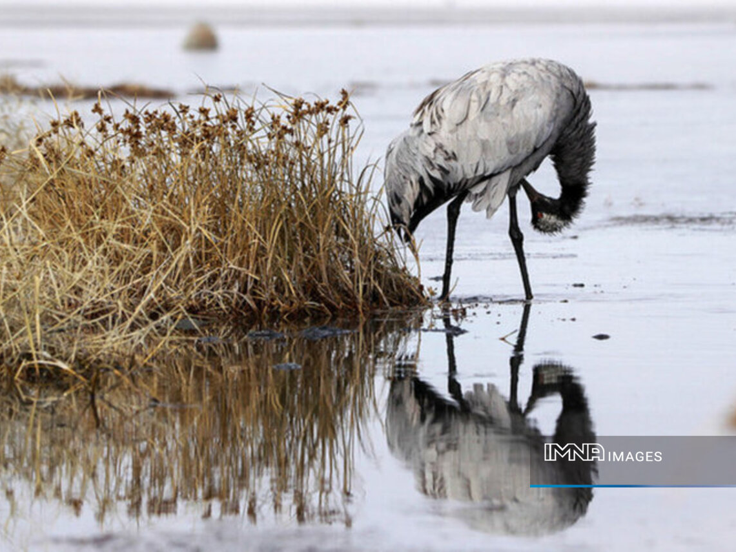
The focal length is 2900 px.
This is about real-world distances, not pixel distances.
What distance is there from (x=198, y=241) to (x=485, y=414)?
4.52 meters

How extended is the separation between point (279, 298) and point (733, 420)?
5.48 metres

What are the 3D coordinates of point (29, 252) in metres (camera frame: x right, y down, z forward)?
(-1.74, -0.12, 14.92)

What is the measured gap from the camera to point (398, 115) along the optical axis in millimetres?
49783

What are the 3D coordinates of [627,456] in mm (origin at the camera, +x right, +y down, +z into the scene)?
(1027, 714, 11463)

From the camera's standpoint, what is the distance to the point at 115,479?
1090 centimetres

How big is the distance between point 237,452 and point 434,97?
24.1 ft

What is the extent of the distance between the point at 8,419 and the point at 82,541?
3.13m

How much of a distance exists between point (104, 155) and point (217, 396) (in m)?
3.93

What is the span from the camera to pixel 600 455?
37.8ft

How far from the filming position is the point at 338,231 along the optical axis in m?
17.6

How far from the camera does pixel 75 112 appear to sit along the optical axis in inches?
648

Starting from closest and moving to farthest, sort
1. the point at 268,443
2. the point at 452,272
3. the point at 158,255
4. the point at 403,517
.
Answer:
the point at 403,517 → the point at 268,443 → the point at 158,255 → the point at 452,272

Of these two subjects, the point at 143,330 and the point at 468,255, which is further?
the point at 468,255

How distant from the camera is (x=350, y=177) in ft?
57.9

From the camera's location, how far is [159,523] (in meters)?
9.87

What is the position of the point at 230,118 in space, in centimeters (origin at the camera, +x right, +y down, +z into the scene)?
(-81, -92, 1700)

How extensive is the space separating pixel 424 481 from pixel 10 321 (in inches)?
148

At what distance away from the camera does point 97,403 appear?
42.9 feet

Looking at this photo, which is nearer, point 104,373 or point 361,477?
point 361,477

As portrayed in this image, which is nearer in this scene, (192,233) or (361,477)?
(361,477)

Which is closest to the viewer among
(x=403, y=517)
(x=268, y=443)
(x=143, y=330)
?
(x=403, y=517)

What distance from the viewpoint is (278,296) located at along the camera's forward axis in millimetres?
17124
